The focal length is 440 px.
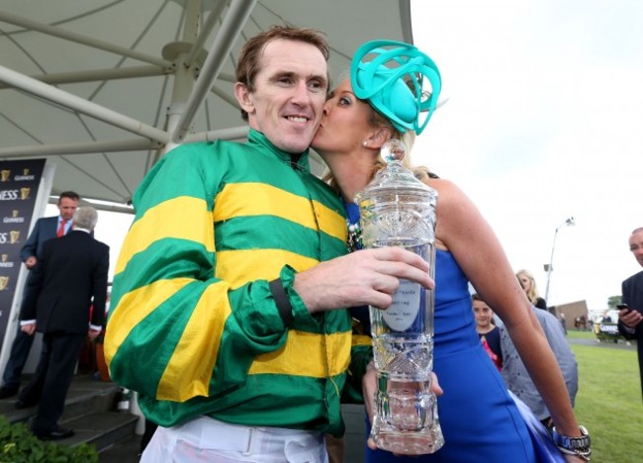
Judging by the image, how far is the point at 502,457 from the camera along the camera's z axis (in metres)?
1.35

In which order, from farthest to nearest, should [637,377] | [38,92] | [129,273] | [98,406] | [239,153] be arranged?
[637,377]
[98,406]
[38,92]
[239,153]
[129,273]

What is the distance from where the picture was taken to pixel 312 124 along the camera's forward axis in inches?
59.5

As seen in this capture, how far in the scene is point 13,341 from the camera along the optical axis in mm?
5492

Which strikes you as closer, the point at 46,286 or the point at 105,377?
the point at 46,286

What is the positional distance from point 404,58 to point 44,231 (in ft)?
18.9

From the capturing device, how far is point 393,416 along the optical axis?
3.58 ft

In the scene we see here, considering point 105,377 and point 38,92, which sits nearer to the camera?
point 38,92

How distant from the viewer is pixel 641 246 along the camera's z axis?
494cm

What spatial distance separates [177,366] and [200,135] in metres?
4.64

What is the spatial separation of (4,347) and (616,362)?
79.2 ft

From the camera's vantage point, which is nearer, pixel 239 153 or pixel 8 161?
pixel 239 153

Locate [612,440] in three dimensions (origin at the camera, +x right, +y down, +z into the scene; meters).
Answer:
(5.22, 3.75, 7.95)

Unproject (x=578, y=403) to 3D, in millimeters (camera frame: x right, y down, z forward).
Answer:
(6667, 4458, 11523)

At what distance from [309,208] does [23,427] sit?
3418 millimetres

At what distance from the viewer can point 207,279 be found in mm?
1098

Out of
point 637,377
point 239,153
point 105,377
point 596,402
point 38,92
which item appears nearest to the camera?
point 239,153

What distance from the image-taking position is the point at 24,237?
6047 millimetres

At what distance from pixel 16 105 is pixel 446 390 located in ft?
34.1

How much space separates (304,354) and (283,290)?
0.30 metres

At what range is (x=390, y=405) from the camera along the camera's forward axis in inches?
43.9

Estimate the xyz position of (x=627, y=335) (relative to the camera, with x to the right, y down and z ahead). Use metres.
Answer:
(3.26, 1.11, 4.73)

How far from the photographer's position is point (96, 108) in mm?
4469
